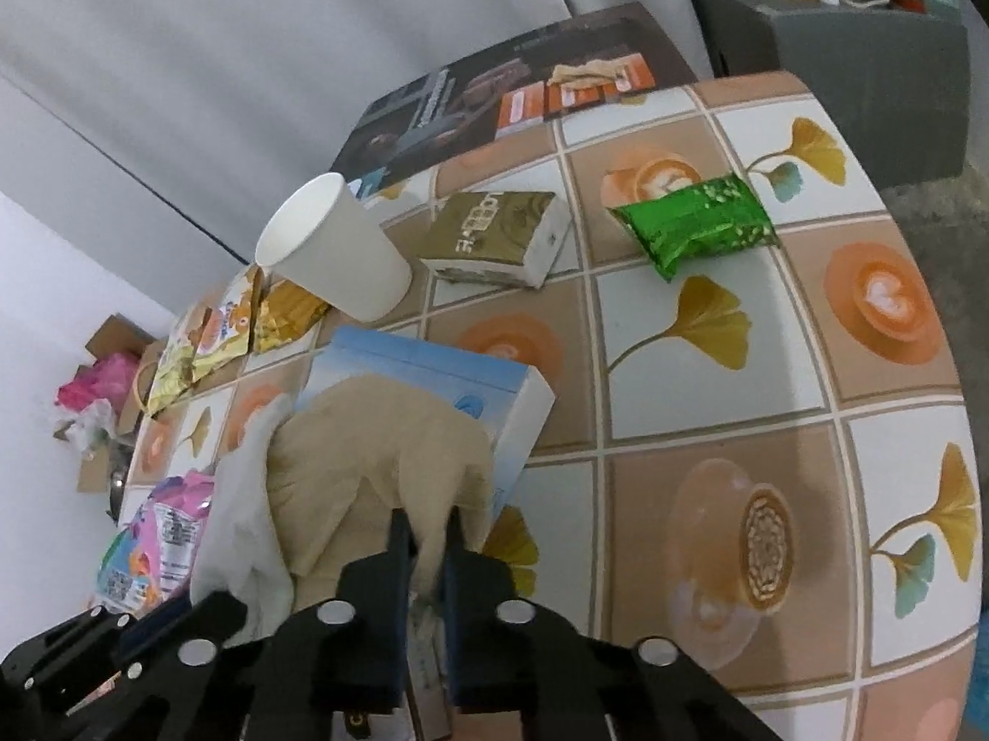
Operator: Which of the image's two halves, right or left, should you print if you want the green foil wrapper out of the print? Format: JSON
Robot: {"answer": "left"}
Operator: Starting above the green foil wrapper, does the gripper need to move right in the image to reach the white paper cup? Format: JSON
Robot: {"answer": "no"}
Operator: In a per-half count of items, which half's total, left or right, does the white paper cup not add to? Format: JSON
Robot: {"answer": "right"}
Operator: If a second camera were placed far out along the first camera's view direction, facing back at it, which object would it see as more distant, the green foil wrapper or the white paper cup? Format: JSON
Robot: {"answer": "the green foil wrapper"}
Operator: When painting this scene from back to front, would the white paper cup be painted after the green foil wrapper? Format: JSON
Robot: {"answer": "no"}
